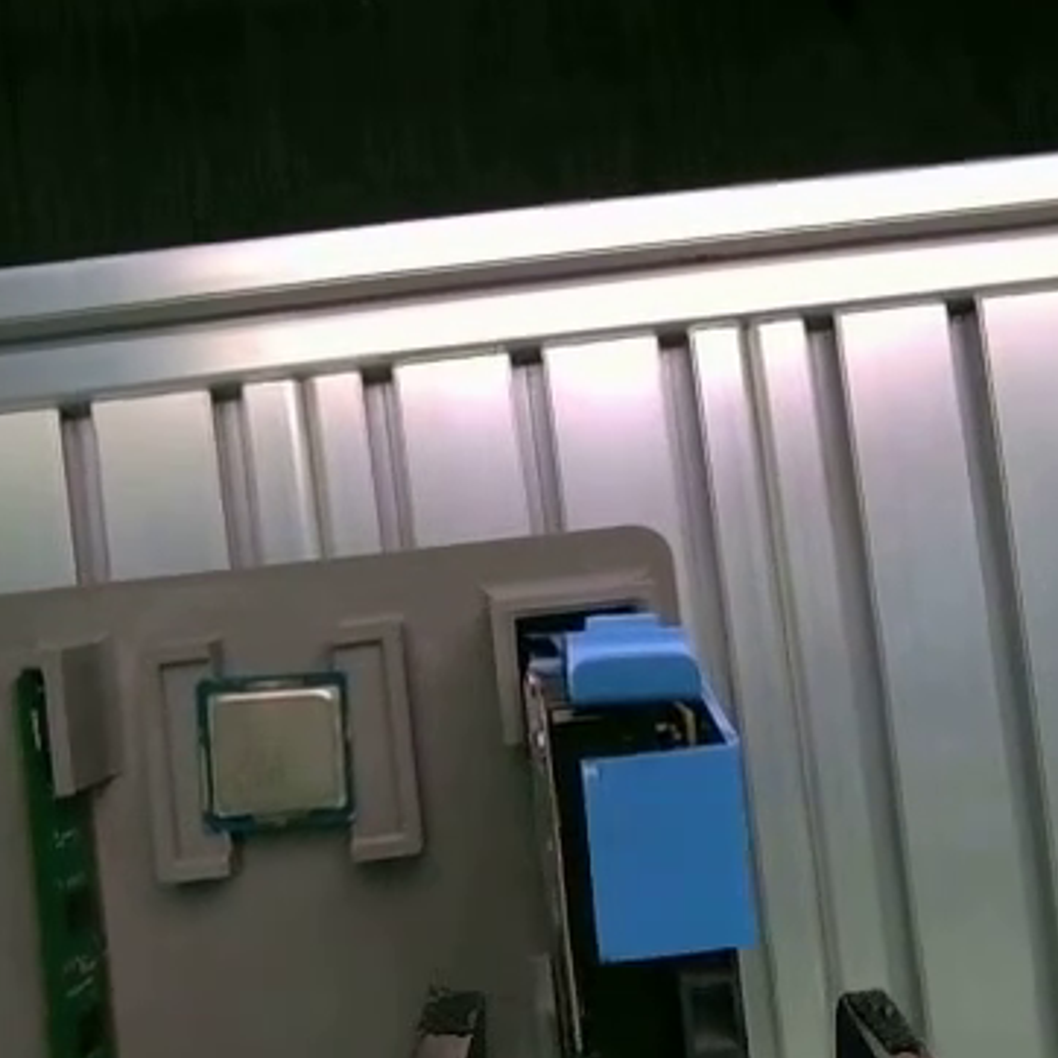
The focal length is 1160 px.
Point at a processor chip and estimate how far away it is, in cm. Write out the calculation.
Location: (276, 749)
Opposite edges: (270, 678), (280, 824)
Apparent size = √((280 - 270)² + (824 - 678)²) = 146 px
Real size ≈ 3.6 cm
Depth = focal length · real size / apparent size = 1160 · 3.6 / 146 = 28.6 cm
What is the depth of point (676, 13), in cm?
113.1
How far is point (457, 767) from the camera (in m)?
0.29
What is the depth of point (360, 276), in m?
0.30
